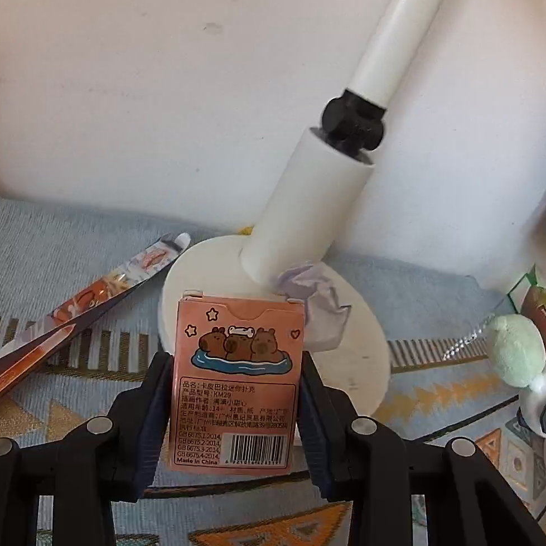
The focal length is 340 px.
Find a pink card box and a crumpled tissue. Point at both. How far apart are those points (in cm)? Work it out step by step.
Pink card box: pixel (235, 386), depth: about 10.0 cm
Crumpled tissue: pixel (320, 302), depth: about 16.7 cm
Offset in the image plane: about 4.8 cm
Depth offset = 16.7 - 10.0 = 6.7 cm
Distance = sqrt(offset in the image plane^2 + depth offset^2) = sqrt(4.8^2 + 6.7^2) = 8.2 cm
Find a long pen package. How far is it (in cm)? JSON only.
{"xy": [66, 336], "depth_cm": 16.1}
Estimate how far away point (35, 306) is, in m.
0.18
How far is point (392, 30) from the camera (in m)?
0.14
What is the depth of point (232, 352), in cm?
10.2
